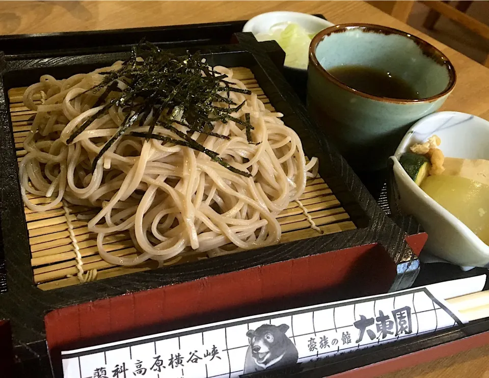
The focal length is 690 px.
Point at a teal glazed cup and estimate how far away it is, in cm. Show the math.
Location: (367, 111)
Edge pixels: (328, 139), (420, 39)
Span in pixels = √((420 − 328)² + (139 − 39)²) = 136 px
True span ≈ 8.5 cm
Depth = focal length × true span / span in pixels = 690 × 8.5 / 136 = 43.1 cm
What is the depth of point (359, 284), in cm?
37.3
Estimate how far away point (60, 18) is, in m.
0.535
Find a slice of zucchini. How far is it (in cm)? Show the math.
Location: (415, 166)
Edge pixels: (404, 154), (425, 178)
Span in pixels = √((425 − 404)² + (178 − 154)²) = 32 px
True span ≈ 1.8 cm
Depth = focal length × true span / span in pixels = 690 × 1.8 / 32 = 38.8 cm
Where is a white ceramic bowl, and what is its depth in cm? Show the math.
Location: (286, 17)
Edge pixels: (247, 22), (333, 24)
Span in pixels = √((333 − 247)² + (24 − 22)²) = 86 px
True span ≈ 6.9 cm
Depth = focal length × true span / span in pixels = 690 × 6.9 / 86 = 55.4 cm
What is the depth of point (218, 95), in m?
0.383
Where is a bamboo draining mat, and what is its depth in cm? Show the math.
Location: (62, 248)
Edge pixels: (29, 225), (340, 207)
Span in pixels = √((340 − 29)² + (225 − 207)²) = 312 px
True span ≈ 16.1 cm
Depth = focal length × true span / span in pixels = 690 × 16.1 / 312 = 35.6 cm
